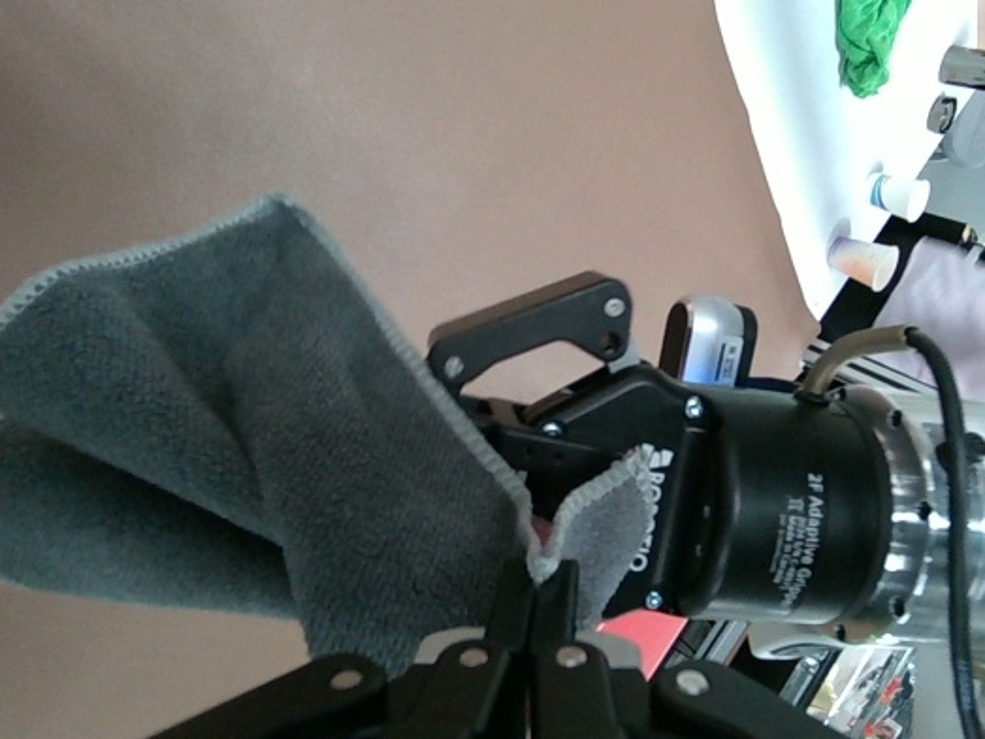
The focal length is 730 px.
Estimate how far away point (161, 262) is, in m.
0.182
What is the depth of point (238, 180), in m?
0.456
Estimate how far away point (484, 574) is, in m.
0.159
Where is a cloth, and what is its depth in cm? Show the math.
Pixel: (217, 430)
Endpoints: (269, 613), (350, 274)
Apparent size = √((350 − 269)² + (613 − 274)²) = 349 px
Actual size ≈ 9.0 cm
Depth = focal length × actual size ÷ apparent size = 730 × 9.0 ÷ 349 = 18.8 cm
